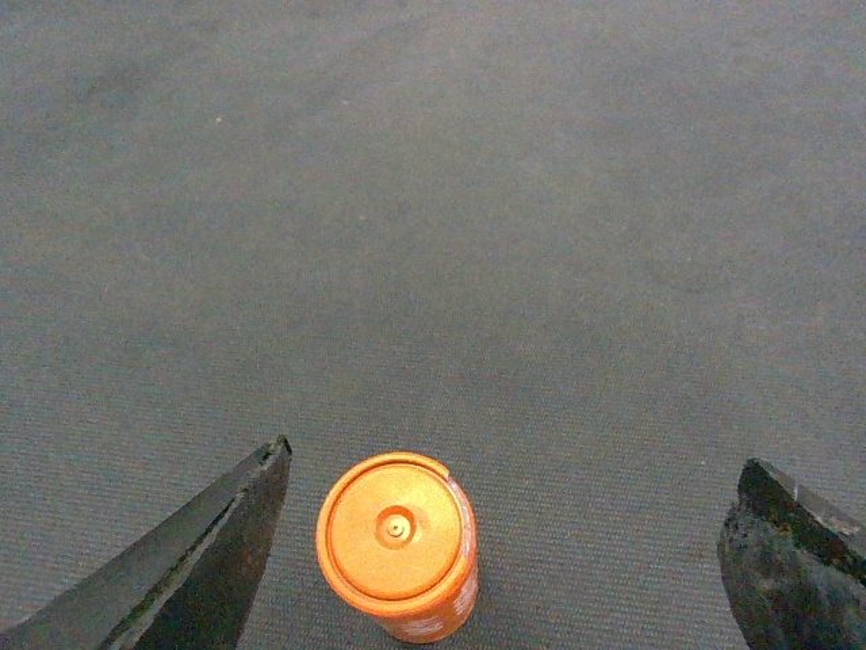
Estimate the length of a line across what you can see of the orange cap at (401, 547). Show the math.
Actual span ≈ 4.5 cm
Endpoints: (317, 551), (475, 545)
Span in pixels = sqrt((475 - 317)^2 + (551 - 545)^2) = 158 px
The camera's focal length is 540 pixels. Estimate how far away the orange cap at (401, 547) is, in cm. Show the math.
Depth = focal length * actual span / span in pixels = 540 * 4.5 / 158 = 15.4 cm
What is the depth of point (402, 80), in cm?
48.9
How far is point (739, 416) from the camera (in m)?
0.263
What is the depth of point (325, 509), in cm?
16.0
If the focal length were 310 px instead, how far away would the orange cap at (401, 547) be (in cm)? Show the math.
Depth = focal length * actual span / span in pixels = 310 * 4.5 / 158 = 8.8 cm
